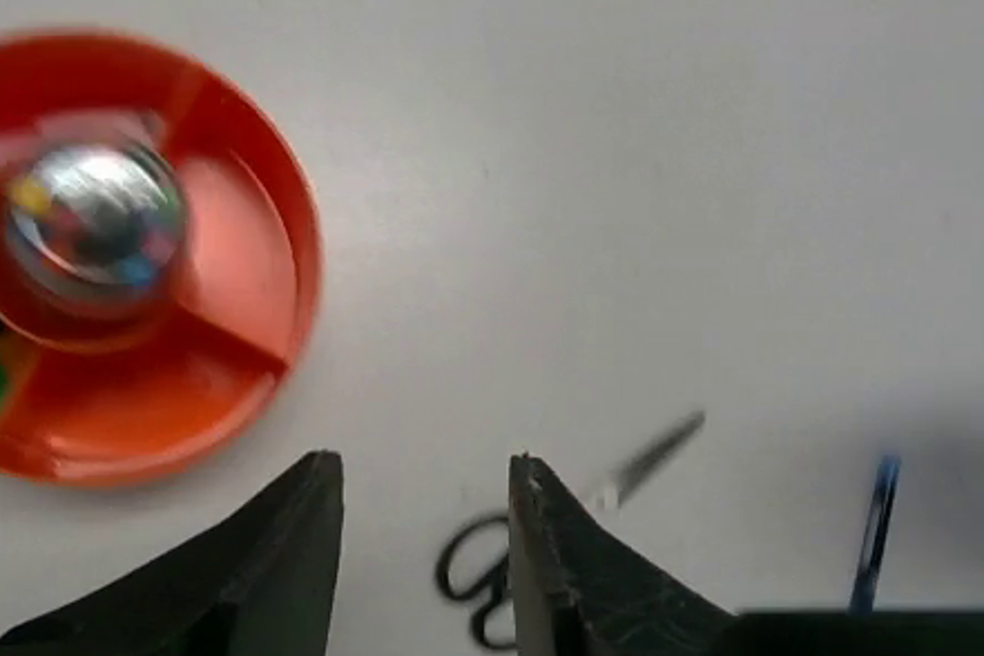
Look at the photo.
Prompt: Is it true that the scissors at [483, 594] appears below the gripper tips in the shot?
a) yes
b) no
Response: a

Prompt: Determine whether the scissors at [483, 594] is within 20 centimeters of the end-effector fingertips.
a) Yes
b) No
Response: b

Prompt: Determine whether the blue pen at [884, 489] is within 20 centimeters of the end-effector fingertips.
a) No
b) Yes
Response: a

